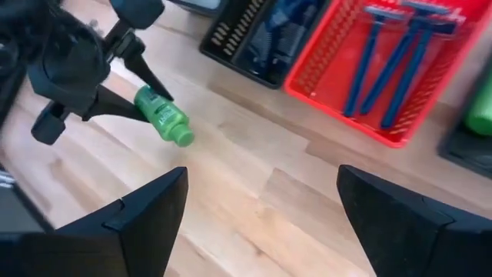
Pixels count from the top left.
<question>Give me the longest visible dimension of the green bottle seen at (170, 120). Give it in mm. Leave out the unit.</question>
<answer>92</answer>
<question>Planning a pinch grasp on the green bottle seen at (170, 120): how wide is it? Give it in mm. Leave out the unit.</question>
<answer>34</answer>
